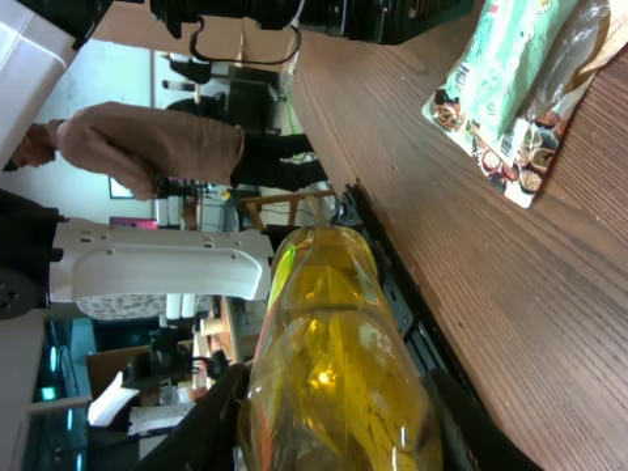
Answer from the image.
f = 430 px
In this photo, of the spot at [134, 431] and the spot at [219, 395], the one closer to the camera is the spot at [219, 395].
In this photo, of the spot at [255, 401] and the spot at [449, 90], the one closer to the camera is the spot at [255, 401].
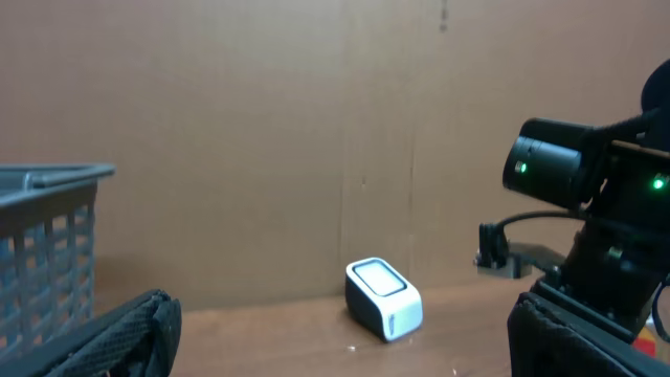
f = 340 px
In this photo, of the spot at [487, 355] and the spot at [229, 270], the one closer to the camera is the spot at [487, 355].
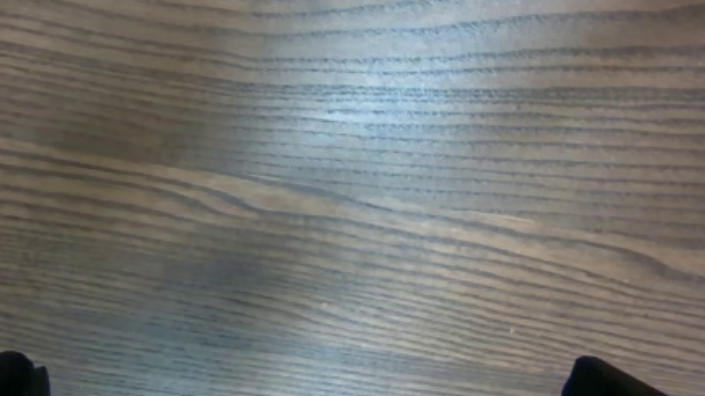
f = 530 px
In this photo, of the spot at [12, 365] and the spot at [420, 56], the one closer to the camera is the spot at [12, 365].
